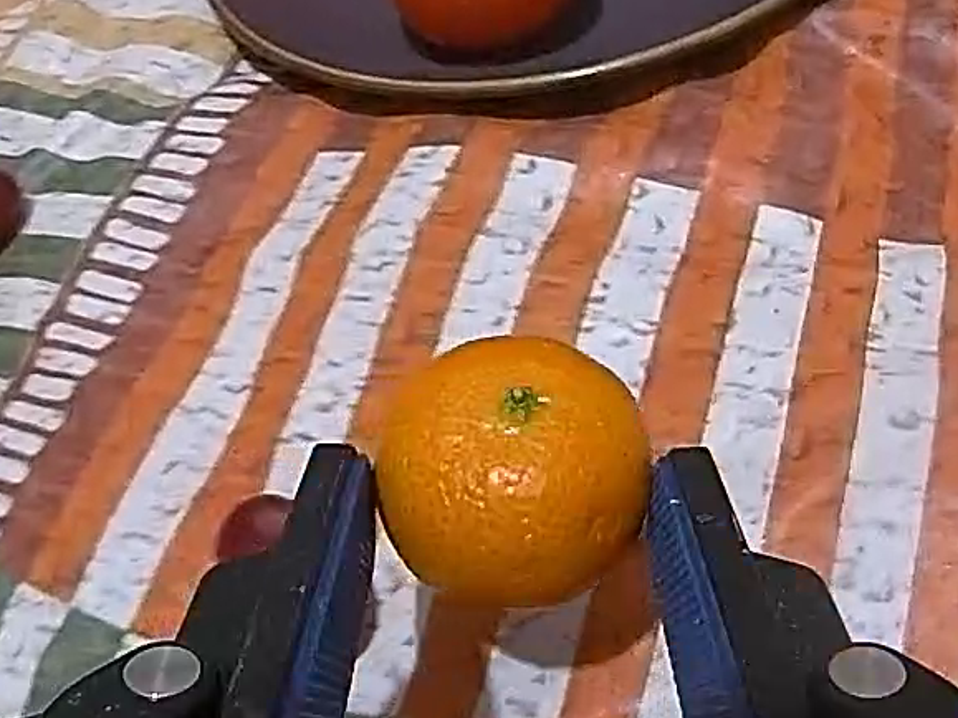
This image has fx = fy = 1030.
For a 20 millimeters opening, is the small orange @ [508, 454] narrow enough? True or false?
False.
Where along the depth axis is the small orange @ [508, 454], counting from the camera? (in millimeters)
Close to 108 millimeters.
